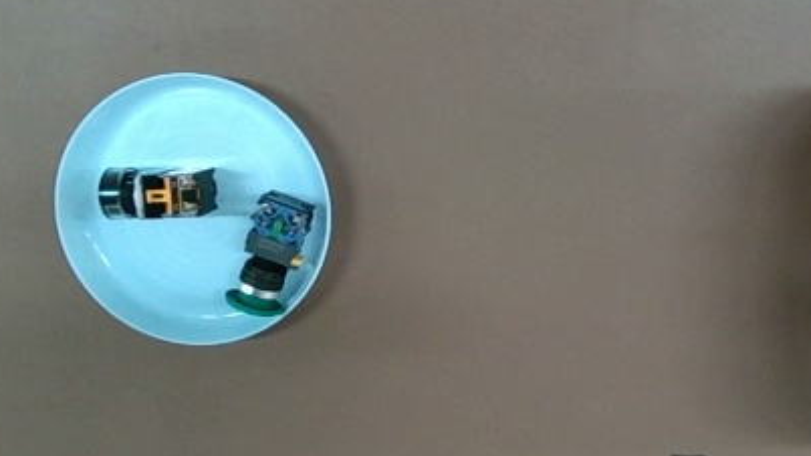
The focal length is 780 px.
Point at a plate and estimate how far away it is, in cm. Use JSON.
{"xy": [160, 275], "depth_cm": 54.8}
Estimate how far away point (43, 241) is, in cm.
54.5
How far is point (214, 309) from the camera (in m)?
0.55
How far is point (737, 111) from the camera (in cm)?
52.4
